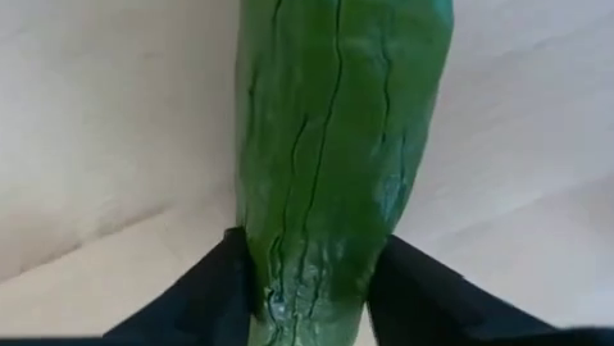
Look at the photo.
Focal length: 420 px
(1) What's the depth to the green ridged toy cucumber near (337, 140)? Tell me briefly.
Solution: About 7.3 cm from the camera.
(2) Which of the spot at pixel (231, 64) and the spot at pixel (208, 228) is at the front, depth-wise? Tell me briefly.
Solution: The spot at pixel (231, 64) is closer to the camera.
(3) Report the depth value at the spot at pixel (400, 273). Tell me briefly.
Solution: Around 8.1 cm.
(4) I'd like the distance from the camera to the spot at pixel (367, 230). Tell me briefly.
Solution: That's 8.2 cm.
(5) Distance of the green ridged toy cucumber near (337, 140) relative to the spot at pixel (367, 230)? Tell me briefly.
Solution: It comes to 2.1 cm.
(6) I need to know if the spot at pixel (563, 27) is closer than 6 cm to the camera. Yes or no?
Solution: no
(7) Distance of the spot at pixel (203, 71) from the lens? Tell me briefly.
Solution: 9.3 cm from the camera.
(8) Depth reading at the spot at pixel (513, 53)? Tell me briefly.
Solution: Depth: 9.9 cm.
